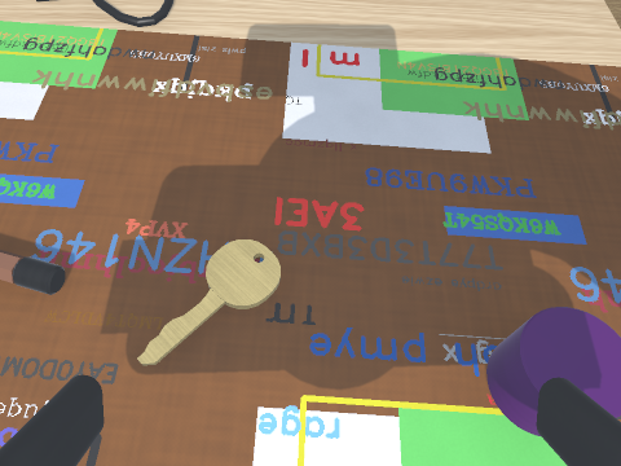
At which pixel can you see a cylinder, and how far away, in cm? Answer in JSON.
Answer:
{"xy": [560, 355], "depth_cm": 14.8}

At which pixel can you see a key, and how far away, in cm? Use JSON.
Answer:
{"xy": [227, 288], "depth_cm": 17.8}

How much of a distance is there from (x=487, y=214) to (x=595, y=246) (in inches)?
1.72

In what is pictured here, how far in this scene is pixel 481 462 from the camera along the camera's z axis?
6.16 inches

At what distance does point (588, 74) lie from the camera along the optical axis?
10.20 inches

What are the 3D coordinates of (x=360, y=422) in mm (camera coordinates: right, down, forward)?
(16, 61, 160)

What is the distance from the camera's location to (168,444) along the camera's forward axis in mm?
152

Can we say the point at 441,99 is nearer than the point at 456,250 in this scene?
No

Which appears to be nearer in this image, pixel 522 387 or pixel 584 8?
pixel 522 387

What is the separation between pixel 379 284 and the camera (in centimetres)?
18.7

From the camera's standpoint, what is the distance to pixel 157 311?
0.571 feet

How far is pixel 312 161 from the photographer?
216mm

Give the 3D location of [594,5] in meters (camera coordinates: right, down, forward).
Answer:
(0.165, -0.132, 0.294)

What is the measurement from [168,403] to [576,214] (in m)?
0.177

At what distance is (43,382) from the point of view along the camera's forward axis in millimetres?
158

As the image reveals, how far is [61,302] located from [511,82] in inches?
9.00

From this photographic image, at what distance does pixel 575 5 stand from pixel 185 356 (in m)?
0.291

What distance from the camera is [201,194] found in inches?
7.95
